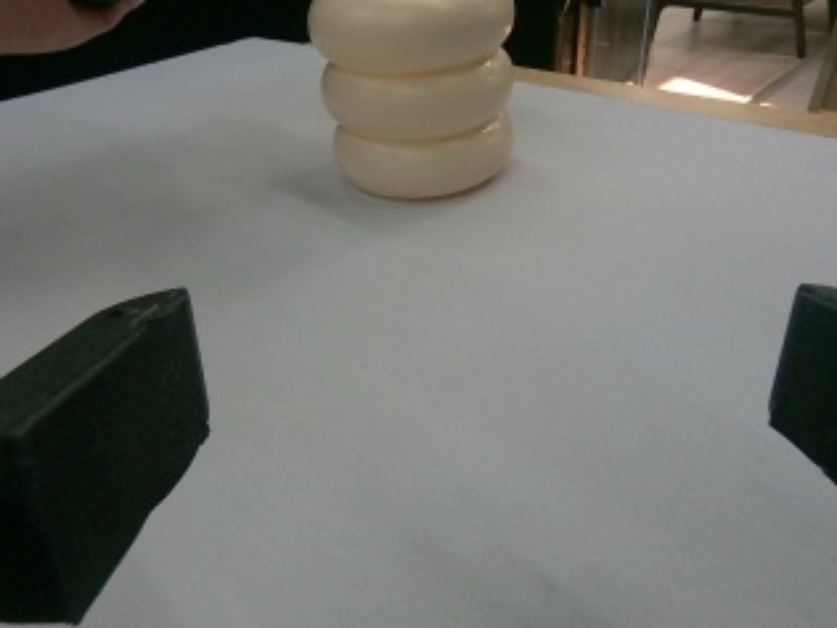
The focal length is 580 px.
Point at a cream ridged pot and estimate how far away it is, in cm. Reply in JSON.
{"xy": [417, 75], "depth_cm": 27.1}
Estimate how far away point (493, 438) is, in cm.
17.9
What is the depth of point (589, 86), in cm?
50.3
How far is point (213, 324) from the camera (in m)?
0.236
